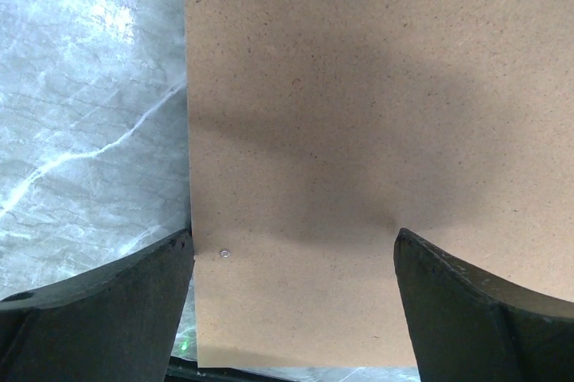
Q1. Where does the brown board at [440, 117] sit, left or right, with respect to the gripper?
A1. Right.

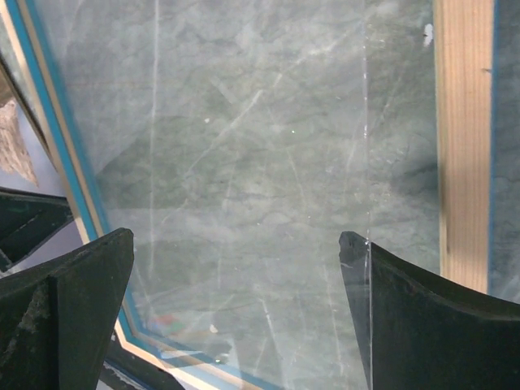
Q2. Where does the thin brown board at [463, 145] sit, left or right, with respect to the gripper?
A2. Right.

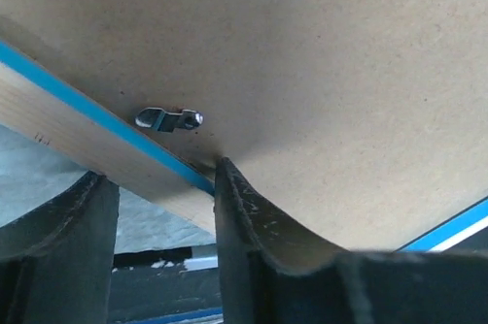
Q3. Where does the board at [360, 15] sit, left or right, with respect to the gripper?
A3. Right.

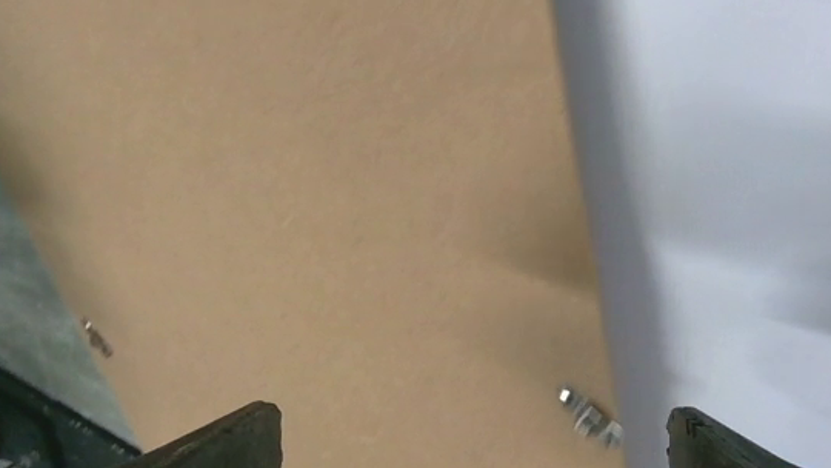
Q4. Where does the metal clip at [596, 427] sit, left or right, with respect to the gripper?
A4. Right.

